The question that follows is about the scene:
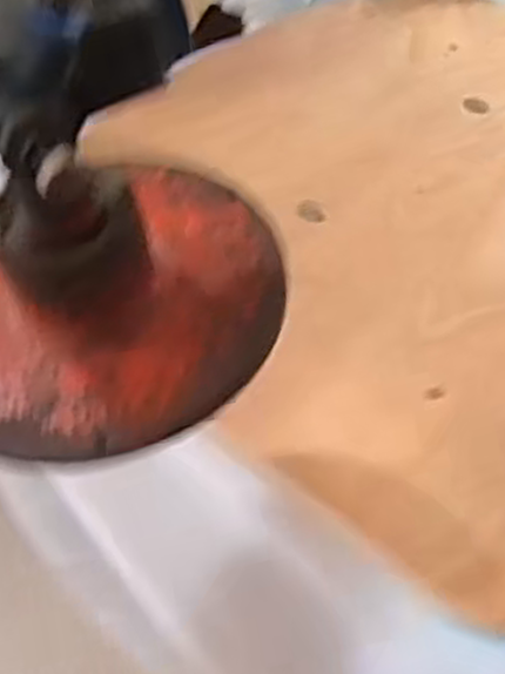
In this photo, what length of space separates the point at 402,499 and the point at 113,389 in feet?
0.604

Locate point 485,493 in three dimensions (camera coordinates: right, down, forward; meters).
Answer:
(0.113, 0.076, 0.448)

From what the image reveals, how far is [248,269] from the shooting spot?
346 millimetres

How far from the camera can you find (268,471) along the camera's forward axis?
1.518 ft

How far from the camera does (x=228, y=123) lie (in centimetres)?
62.4

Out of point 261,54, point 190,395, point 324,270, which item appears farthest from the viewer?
point 261,54

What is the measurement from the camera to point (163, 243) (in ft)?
1.173

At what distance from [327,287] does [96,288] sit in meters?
0.225

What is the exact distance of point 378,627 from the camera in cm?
45.1

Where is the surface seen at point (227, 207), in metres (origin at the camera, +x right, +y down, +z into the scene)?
(-0.010, -0.051, 0.370)

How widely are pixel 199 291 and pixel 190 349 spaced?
0.089ft

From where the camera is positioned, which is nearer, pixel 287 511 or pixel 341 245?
pixel 287 511

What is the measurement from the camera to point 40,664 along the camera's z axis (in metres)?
0.682

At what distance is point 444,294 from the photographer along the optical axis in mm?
529

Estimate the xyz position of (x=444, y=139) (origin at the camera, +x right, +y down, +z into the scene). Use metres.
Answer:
(0.129, -0.133, 0.625)

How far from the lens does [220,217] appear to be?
366mm

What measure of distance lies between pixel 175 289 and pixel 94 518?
0.166 m

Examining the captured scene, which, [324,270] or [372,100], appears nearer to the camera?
[324,270]

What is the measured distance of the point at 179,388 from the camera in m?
0.315

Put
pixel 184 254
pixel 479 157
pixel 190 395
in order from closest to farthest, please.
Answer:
pixel 190 395 → pixel 184 254 → pixel 479 157

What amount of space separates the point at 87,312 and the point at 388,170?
317 millimetres

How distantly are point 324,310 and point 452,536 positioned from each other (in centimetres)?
14.4

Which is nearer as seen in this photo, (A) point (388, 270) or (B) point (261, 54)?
(A) point (388, 270)
